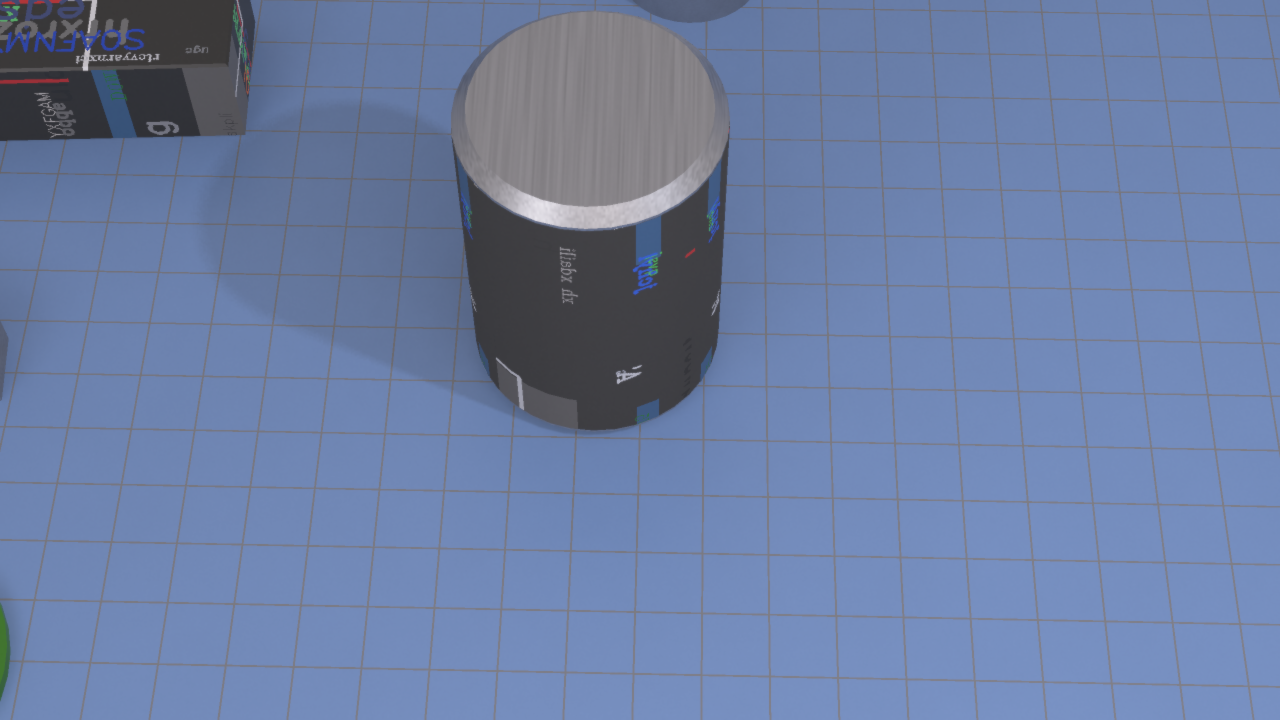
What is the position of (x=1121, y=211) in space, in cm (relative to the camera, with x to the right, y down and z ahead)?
(15.3, -4.7, 68.0)

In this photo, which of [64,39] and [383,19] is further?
[383,19]

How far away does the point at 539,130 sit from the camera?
558mm

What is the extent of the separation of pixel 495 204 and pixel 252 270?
144 mm

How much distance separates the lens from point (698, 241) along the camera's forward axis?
22.60 inches

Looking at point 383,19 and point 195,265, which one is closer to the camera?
point 195,265

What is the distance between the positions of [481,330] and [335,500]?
66mm

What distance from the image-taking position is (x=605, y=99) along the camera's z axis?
0.563 m

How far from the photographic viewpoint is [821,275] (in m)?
0.667

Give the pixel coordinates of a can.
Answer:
[593, 215]

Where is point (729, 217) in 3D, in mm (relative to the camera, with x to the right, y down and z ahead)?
(28, -45, 679)

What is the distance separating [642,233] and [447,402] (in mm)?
117

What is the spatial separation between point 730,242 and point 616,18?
11.6 centimetres

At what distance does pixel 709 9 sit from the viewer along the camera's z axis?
717mm

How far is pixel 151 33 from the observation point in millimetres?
674

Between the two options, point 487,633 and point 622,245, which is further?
point 487,633

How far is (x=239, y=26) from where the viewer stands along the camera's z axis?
0.690 m

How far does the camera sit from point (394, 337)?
0.655 meters
